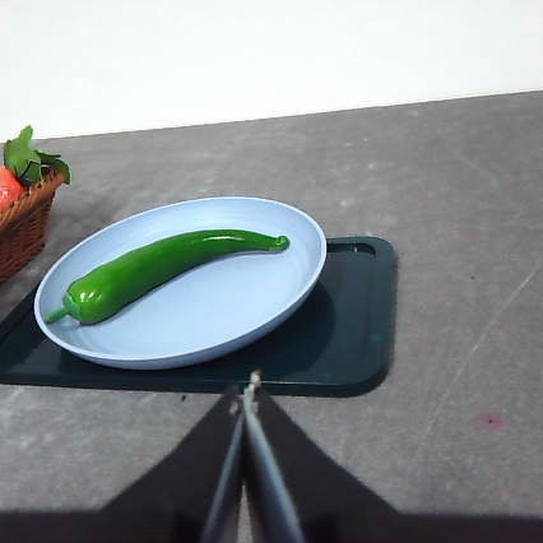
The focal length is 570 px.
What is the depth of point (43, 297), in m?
0.389
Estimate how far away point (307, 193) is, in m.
0.527
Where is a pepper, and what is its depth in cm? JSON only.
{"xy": [123, 279], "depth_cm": 39.0}
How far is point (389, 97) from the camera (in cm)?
69.7
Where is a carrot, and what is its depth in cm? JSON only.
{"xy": [3, 184], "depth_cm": 47.4}
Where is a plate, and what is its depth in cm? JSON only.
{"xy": [230, 301], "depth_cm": 38.7}
